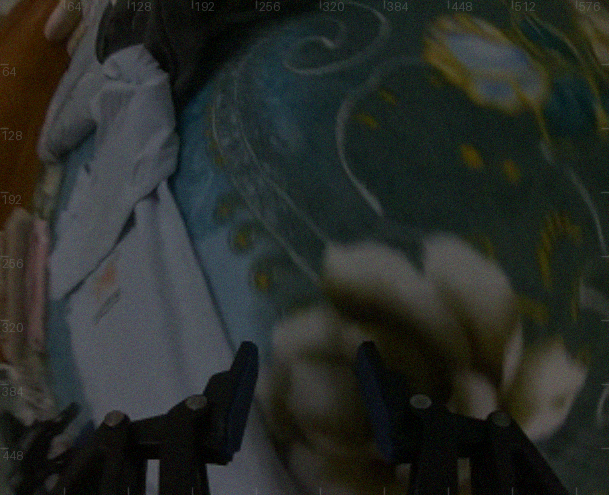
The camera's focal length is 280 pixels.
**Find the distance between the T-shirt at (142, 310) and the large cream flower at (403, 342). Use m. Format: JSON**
{"estimate_m": 0.217}

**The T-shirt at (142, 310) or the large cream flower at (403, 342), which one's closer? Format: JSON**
{"estimate": "large cream flower"}

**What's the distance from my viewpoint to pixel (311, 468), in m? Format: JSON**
{"estimate_m": 0.118}

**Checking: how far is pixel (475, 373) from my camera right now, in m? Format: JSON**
{"estimate_m": 0.098}

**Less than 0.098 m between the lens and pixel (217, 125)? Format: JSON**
{"estimate": false}

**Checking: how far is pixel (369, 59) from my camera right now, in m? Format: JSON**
{"estimate_m": 0.160}

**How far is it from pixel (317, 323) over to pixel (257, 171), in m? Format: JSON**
{"estimate_m": 0.110}

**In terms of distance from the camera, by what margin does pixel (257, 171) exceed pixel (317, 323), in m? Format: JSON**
{"estimate_m": 0.049}

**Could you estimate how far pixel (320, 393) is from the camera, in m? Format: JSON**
{"estimate_m": 0.128}

